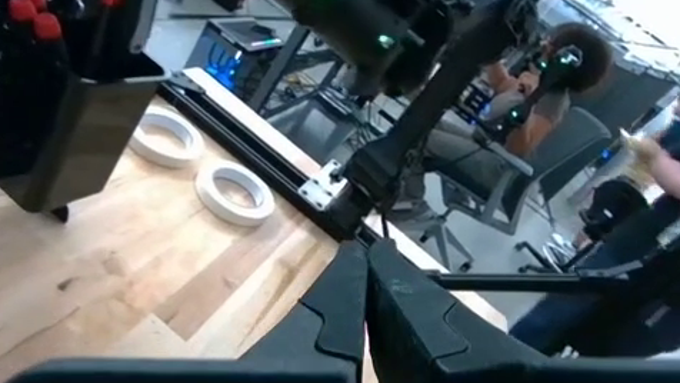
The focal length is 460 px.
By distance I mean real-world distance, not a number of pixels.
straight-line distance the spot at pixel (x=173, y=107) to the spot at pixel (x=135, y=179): 21.3 centimeters.
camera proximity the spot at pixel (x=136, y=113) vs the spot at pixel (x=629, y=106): The spot at pixel (x=136, y=113).
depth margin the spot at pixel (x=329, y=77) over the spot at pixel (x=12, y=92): 287.5 centimeters.
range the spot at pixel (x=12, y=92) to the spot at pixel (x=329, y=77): 296.7 centimeters.
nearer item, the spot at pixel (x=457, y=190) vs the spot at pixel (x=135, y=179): The spot at pixel (x=135, y=179).
